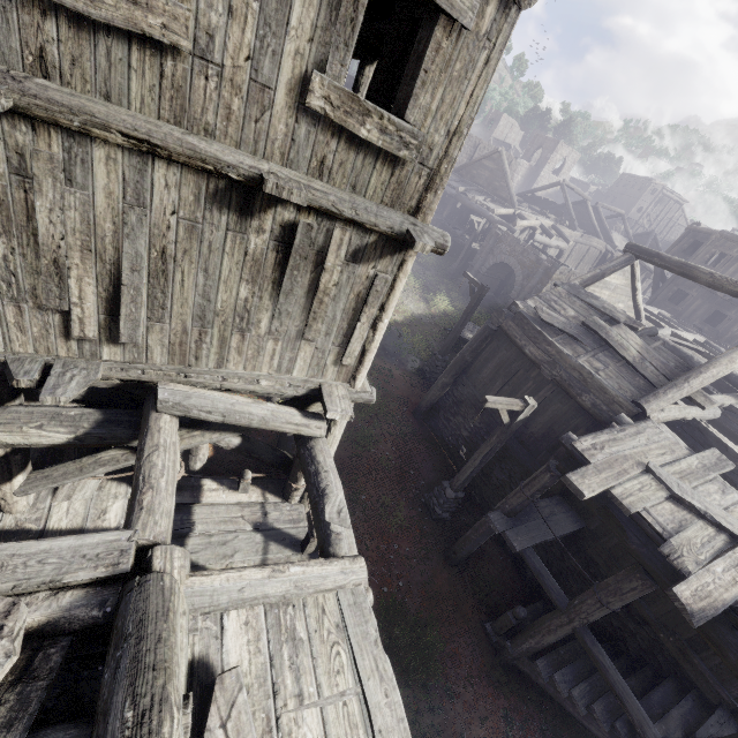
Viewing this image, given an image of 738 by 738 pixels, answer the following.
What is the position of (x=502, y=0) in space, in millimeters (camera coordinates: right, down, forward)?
(1300, -3596, 3602)

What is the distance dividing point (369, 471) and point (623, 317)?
8.70 metres

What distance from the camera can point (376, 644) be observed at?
3947mm

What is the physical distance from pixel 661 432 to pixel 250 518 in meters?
8.84

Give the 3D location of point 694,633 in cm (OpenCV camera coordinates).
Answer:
(661, 537, 749)

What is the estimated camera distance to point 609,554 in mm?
8797

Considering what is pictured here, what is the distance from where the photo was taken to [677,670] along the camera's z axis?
765 cm

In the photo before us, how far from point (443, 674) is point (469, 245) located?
25.5 metres

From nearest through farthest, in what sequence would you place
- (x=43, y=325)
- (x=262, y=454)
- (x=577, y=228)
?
(x=43, y=325)
(x=262, y=454)
(x=577, y=228)

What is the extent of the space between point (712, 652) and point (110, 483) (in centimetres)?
1183

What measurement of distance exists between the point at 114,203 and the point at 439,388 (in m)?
11.4

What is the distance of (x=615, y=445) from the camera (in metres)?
7.47

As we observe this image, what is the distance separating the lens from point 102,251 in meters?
3.87

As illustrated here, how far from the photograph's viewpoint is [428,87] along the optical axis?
3822 mm

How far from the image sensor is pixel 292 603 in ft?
12.5

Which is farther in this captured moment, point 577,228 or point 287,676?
point 577,228

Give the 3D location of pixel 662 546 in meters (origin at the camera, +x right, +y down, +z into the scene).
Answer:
(4.65, 2.80, 5.84)

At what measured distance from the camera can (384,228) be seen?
4.57 m

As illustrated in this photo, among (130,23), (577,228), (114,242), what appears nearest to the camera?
(130,23)

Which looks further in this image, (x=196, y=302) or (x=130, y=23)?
(x=196, y=302)

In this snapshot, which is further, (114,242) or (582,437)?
(582,437)

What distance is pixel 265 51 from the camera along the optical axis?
3.32 m

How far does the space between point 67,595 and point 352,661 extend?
262cm
